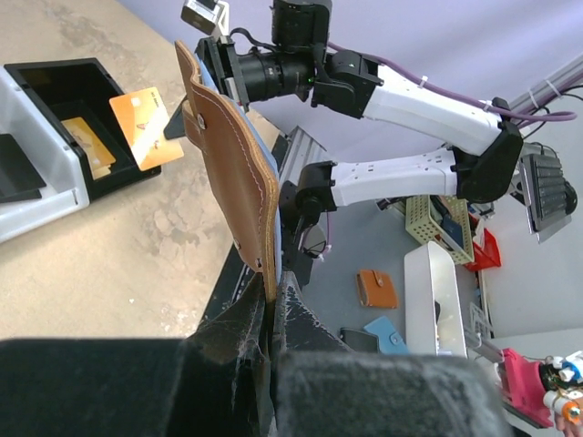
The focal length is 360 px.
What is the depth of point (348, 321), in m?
0.68
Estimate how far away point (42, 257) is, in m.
0.42
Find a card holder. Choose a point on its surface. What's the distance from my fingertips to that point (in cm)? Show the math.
Where the fingertips would meet: at (276, 281), depth ~ 14.8 cm
Card holder: at (375, 289), depth ~ 75.2 cm
Forward = object depth - fingertip depth = 75.2 - 14.8 = 60.4 cm
Right of the fingertips ~ 17.7 cm
Down from the fingertips ~ 11.8 cm
Distance = sqrt(forward**2 + right**2 + down**2) = sqrt(60.4**2 + 17.7**2 + 11.8**2) = 64.0 cm
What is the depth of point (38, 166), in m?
0.46
